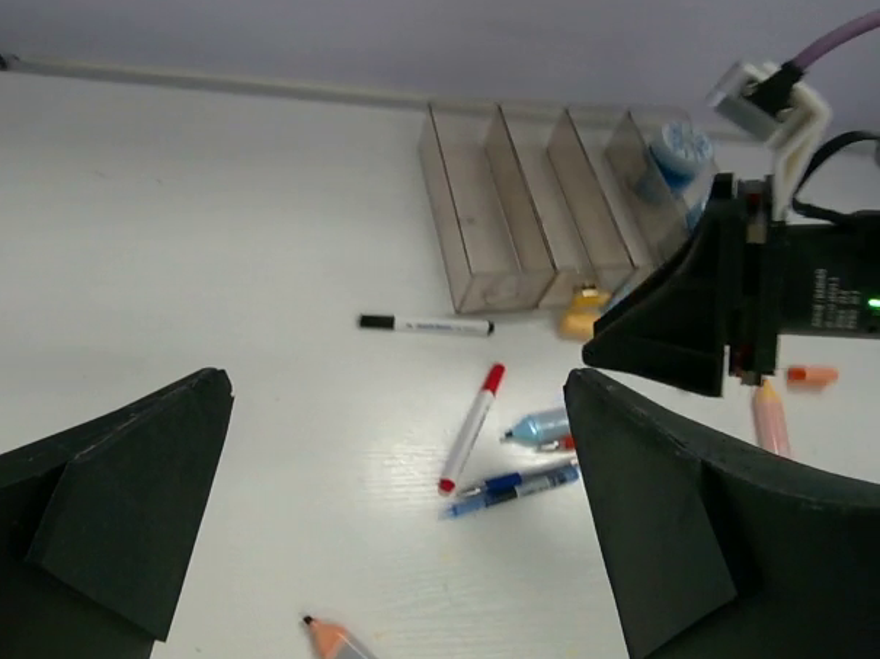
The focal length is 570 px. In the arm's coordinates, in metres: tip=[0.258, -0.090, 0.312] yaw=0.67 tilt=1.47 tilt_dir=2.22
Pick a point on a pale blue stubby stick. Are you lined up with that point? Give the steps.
Pale blue stubby stick: at (538, 426)
Spot straight below the gripper: (333, 574)
Offset right in the picture ≈ 0.159 m
Offset up in the picture ≈ 0.115 m
Picture right, in the arm's axes = (cos(yaw), sin(yaw)) = (cos(0.67), sin(0.67)) = (0.784, 0.621)
Picture up, in the arm's axes = (-sin(yaw), cos(yaw)) = (-0.621, 0.784)
Move = offset right × picture right + offset up × picture up = 0.159 × (0.784, 0.621) + 0.115 × (-0.621, 0.784) = (0.053, 0.189) m
Goal = tip + move = (0.258, -0.090) + (0.053, 0.189) = (0.311, 0.099) m
Length of the move = √(0.053² + 0.189²) = 0.196 m
Lined up (within 0.02 m)? 0.196 ≥ 0.02, so no
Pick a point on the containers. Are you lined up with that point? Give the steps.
Containers: at (461, 237)
Spot straight below the gripper: (333, 574)
Offset right in the picture ≈ 0.090 m
Offset up in the picture ≈ 0.271 m
Picture right, in the arm's axes = (cos(yaw), sin(yaw)) = (cos(0.67), sin(0.67)) = (0.784, 0.621)
Picture up, in the arm's axes = (-sin(yaw), cos(yaw)) = (-0.621, 0.784)
Move = offset right × picture right + offset up × picture up = 0.090 × (0.784, 0.621) + 0.271 × (-0.621, 0.784) = (-0.098, 0.268) m
Goal = tip + move = (0.258, -0.090) + (-0.098, 0.268) = (0.160, 0.178) m
Length of the move = √((-0.098)² + 0.268²) = 0.285 m
Lined up (within 0.02 m)? 0.285 ≥ 0.02, so no
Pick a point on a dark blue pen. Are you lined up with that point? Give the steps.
Dark blue pen: at (508, 483)
Spot straight below the gripper: (333, 574)
Offset right in the picture ≈ 0.131 m
Offset up in the picture ≈ 0.069 m
Picture right, in the arm's axes = (cos(yaw), sin(yaw)) = (cos(0.67), sin(0.67)) = (0.784, 0.621)
Picture up, in the arm's axes = (-sin(yaw), cos(yaw)) = (-0.621, 0.784)
Move = offset right × picture right + offset up × picture up = 0.131 × (0.784, 0.621) + 0.069 × (-0.621, 0.784) = (0.060, 0.135) m
Goal = tip + move = (0.258, -0.090) + (0.060, 0.135) = (0.318, 0.045) m
Length of the move = √(0.060² + 0.135²) = 0.148 m
Lined up (within 0.02 m)? 0.148 ≥ 0.02, so no
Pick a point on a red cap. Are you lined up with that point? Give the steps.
Red cap: at (493, 378)
Spot straight below the gripper: (333, 574)
Offset right in the picture ≈ 0.125 m
Offset up in the picture ≈ 0.158 m
Picture right, in the arm's axes = (cos(yaw), sin(yaw)) = (cos(0.67), sin(0.67)) = (0.784, 0.621)
Picture up, in the arm's axes = (-sin(yaw), cos(yaw)) = (-0.621, 0.784)
Move = offset right × picture right + offset up × picture up = 0.125 × (0.784, 0.621) + 0.158 × (-0.621, 0.784) = (0.000, 0.201) m
Goal = tip + move = (0.258, -0.090) + (0.000, 0.201) = (0.258, 0.111) m
Length of the move = √(0.000² + 0.201²) = 0.201 m
Lined up (within 0.02 m)? 0.201 ≥ 0.02, so no
